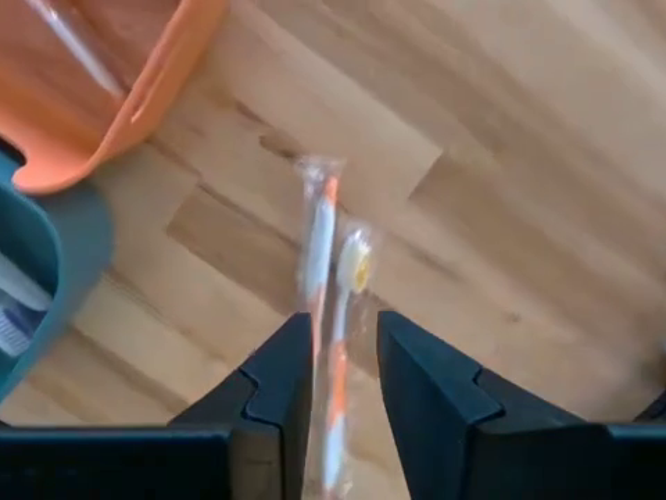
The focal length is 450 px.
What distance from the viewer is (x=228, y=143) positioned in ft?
0.804

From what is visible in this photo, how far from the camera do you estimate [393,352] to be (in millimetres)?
90

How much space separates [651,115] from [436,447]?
0.805ft

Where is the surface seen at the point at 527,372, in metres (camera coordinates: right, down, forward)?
(0.117, 0.074, 0.277)

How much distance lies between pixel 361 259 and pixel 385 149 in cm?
6.2

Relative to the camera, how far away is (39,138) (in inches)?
8.15

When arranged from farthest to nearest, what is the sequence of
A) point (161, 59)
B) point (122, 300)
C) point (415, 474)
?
point (122, 300) → point (161, 59) → point (415, 474)

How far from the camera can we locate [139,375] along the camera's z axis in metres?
0.282

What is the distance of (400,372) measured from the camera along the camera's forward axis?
8.6cm

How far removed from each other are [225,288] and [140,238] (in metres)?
0.058

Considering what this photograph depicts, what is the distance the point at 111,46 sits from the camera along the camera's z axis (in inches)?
8.82

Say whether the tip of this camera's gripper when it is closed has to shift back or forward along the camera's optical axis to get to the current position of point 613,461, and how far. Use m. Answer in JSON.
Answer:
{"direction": "back", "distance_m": 0.073}

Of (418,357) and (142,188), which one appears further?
(142,188)

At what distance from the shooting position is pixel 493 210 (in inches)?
9.96

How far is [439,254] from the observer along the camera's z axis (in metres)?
0.260

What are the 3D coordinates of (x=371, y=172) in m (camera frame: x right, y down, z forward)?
(0.021, -0.042, 0.249)

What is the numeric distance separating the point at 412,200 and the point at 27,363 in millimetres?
210

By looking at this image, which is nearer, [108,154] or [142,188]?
[108,154]

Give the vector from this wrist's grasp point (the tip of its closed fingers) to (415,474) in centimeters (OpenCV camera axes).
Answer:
(1.0, 2.2, -2.8)

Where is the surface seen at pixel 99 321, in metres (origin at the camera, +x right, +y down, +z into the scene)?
(-0.147, 0.045, 0.273)

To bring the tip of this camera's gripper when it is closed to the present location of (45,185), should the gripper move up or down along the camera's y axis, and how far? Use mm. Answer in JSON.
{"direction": "up", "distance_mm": 44}

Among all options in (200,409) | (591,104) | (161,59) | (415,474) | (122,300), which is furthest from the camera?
(122,300)

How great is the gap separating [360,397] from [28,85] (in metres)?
0.259

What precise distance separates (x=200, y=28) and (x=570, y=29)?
0.181 m

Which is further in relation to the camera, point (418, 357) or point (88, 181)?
point (88, 181)

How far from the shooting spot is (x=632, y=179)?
248 millimetres

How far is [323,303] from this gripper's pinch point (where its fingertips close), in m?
0.156
